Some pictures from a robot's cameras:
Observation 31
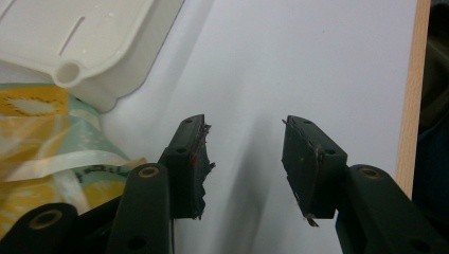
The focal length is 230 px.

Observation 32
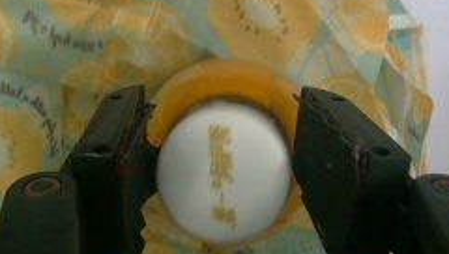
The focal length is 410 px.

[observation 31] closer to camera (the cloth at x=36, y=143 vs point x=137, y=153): the cloth at x=36, y=143
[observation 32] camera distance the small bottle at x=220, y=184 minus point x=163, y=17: -73 millimetres
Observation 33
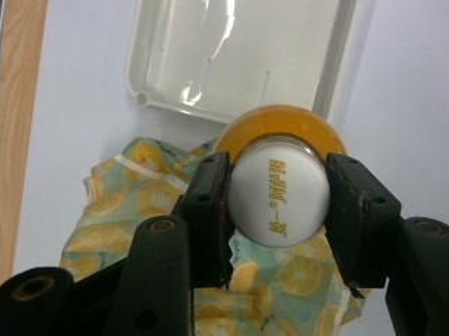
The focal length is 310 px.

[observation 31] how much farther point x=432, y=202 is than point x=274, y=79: 47 millimetres
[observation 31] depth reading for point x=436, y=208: 197 millimetres
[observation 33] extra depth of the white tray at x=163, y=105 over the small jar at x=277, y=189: 217 millimetres
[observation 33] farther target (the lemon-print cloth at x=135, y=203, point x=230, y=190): the lemon-print cloth at x=135, y=203
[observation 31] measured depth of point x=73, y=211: 59 millimetres
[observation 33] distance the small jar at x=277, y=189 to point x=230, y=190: 14 millimetres
